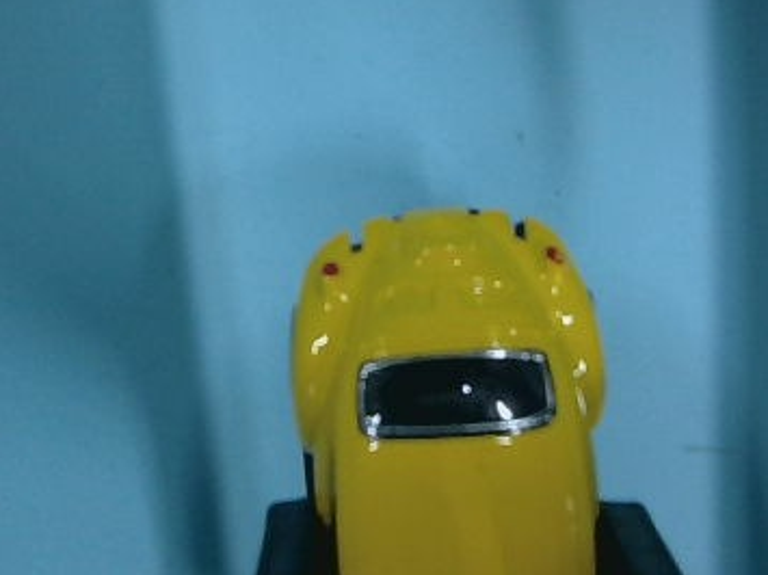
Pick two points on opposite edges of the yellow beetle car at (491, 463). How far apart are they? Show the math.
Actual size ≈ 4.0 cm
Opposite edges: (309, 467), (591, 462)
Apparent size = √((591 - 309)² + (467 - 462)²) = 282 px
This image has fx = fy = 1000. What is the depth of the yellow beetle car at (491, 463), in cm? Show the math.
Distance from the camera = focal length × actual size / apparent size = 1000 × 4.0 / 282 = 14.2 cm
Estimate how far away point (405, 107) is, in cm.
18.0
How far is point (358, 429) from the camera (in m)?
0.13
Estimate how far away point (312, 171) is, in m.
0.18
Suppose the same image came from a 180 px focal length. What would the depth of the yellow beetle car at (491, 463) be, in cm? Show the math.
Distance from the camera = focal length × actual size / apparent size = 180 × 4.0 / 282 = 2.6 cm
